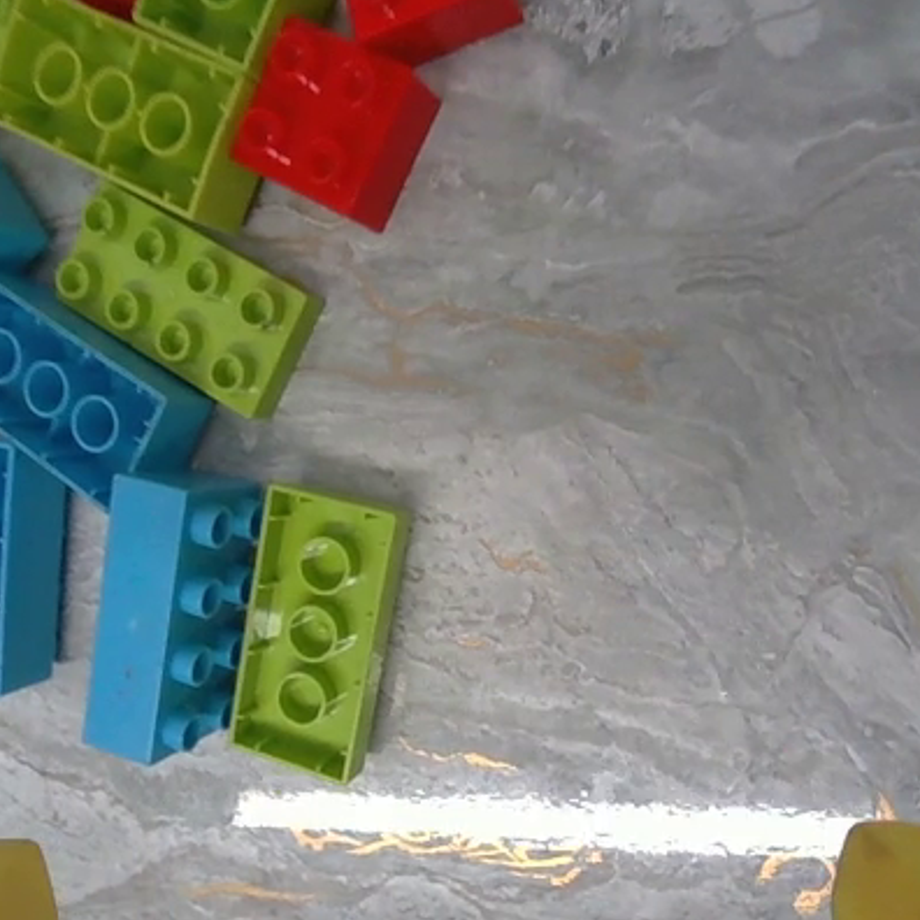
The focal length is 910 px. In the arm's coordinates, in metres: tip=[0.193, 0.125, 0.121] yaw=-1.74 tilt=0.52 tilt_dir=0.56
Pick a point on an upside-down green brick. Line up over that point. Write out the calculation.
Upside-down green brick: pixel (317, 628)
Going straight down, the gripper lands at: (620, 662)
Offset right in the picture ≈ -0.068 m
Offset up in the picture ≈ 0.006 m
Picture right, in the arm's axes = (cos(yaw), sin(yaw)) = (cos(-1.74), sin(-1.74)) = (-0.168, -0.986)
Picture up, in the arm's axes = (-sin(yaw), cos(yaw)) = (0.986, -0.168)
Move = offset right × picture right + offset up × picture up = -0.068 × (-0.168, -0.986) + 0.006 × (0.986, -0.168) = (0.017, 0.066) m
New position = tip + move = (0.193, 0.125) + (0.017, 0.066) = (0.210, 0.191) m
Distance to move = √(0.017² + 0.066²) = 0.068 m
Already lined up (within 0.02 m)? 0.068 ≥ 0.02, so no
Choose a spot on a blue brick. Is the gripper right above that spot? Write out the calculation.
Blue brick: pixel (173, 616)
Going straight down, the gripper lands at: (620, 662)
Offset right in the picture ≈ -0.090 m
Offset up in the picture ≈ 0.011 m
Picture right, in the arm's axes = (cos(yaw), sin(yaw)) = (cos(-1.74), sin(-1.74)) = (-0.168, -0.986)
Picture up, in the arm's axes = (-sin(yaw), cos(yaw)) = (0.986, -0.168)
Move = offset right × picture right + offset up × picture up = -0.090 × (-0.168, -0.986) + 0.011 × (0.986, -0.168) = (0.026, 0.087) m
New position = tip + move = (0.193, 0.125) + (0.026, 0.087) = (0.219, 0.212) m
Distance to move = √(0.026² + 0.087²) = 0.091 m
Lined up (within 0.02 m)? 0.091 ≥ 0.02, so no
